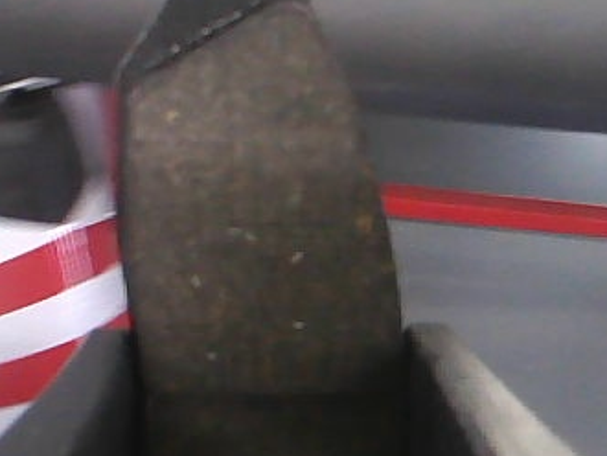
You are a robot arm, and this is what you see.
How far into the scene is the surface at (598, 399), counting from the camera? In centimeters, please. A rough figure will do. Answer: The surface at (598, 399) sits about 151 centimeters away.
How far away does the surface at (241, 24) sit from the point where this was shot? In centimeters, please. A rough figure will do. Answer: Around 11 centimeters.
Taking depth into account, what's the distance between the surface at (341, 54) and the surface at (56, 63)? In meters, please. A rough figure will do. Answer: My estimate is 0.25 meters.
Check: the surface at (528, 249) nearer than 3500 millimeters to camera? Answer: Yes
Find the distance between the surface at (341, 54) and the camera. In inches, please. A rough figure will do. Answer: I'd say 27 inches.
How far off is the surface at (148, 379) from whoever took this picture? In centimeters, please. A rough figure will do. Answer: Close to 11 centimeters.
